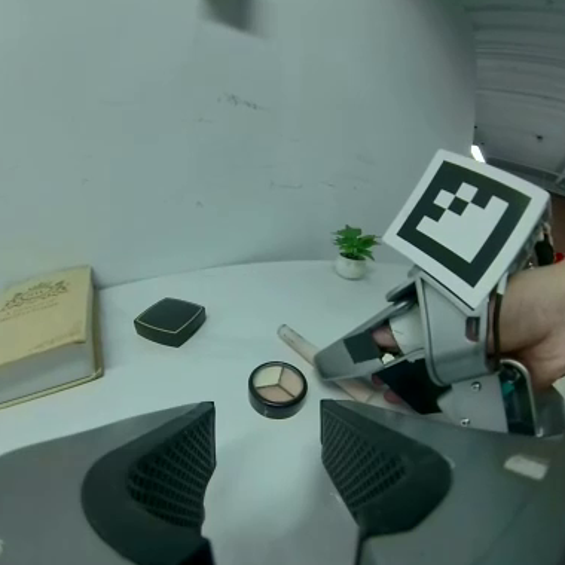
Operator: Which is closer to where the photo was taken from, the small round pot at 351,269 or the round eyeshadow compact at 278,385?
Robot: the round eyeshadow compact
Operator: Measure the width of the round eyeshadow compact at 278,385 from the image.
Robot: 1.9 inches
